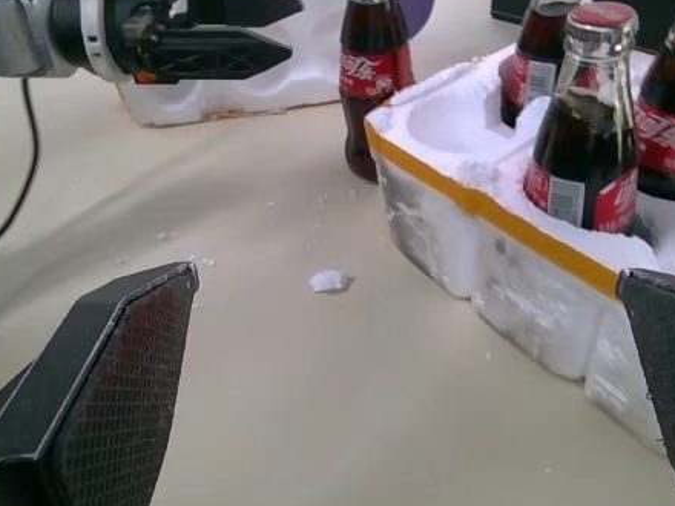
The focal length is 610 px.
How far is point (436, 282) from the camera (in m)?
0.395
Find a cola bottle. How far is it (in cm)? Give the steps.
Location: (376, 60)
Edges: (342, 56), (410, 56)
Size in pixels = 410 - 342 = 68 px
Actual size: about 5.0 cm
Depth = focal length * actual size / size in pixels = 610 * 5.0 / 68 = 44.9 cm
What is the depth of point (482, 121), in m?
0.394
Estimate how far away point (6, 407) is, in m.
0.060
